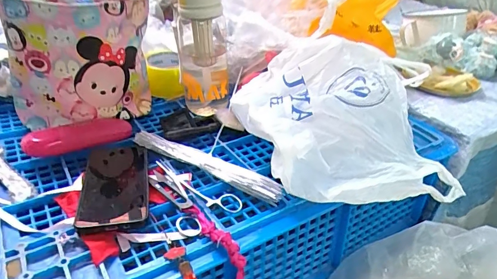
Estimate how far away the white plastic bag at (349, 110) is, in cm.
52.2
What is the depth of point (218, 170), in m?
0.522
